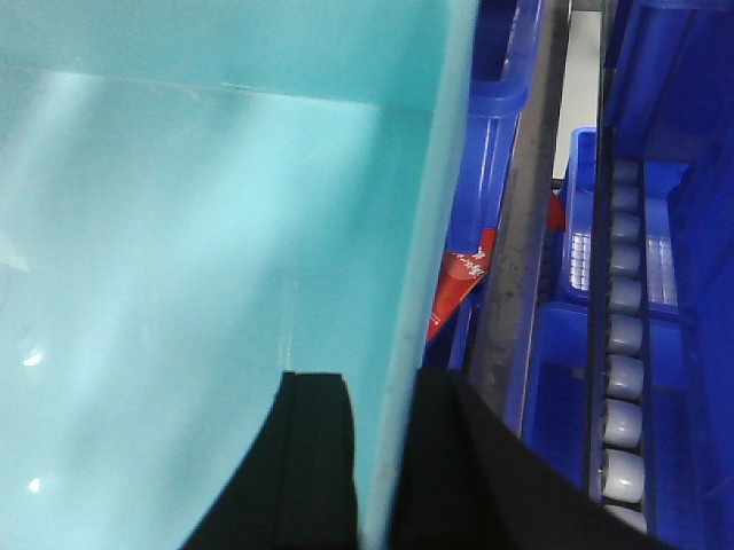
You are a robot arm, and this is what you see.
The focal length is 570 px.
I want the one farther from the camera, the spot at pixel (241, 518) or the spot at pixel (690, 362).
The spot at pixel (690, 362)
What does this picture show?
It shows a close-up of a glossy teal surface beside blue containers and a row of rollers, with black gripper fingers in the foreground.
What is the distance between the camera and the spot at pixel (107, 264)? (in centimetres)
21.6 cm
Camera distance of the blue bin at (173, 229)? (in centimetres)
21.5 cm
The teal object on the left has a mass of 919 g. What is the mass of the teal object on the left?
919 g
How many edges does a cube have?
12 edges
Find the real distance, not the image one, between the spot at pixel (615, 131) and the blue bin at (173, 229). (in centimetres)
45.5 cm
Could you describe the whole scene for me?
A smooth, shiny teal surface fills the left side of the view, with dark gripper fingers reaching in from the bottom. To the right are deep blue plastic bins or containers and a line of pale rollers. A red item with light markings shows just past the teal edge.
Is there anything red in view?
Yes, there is something red in view.
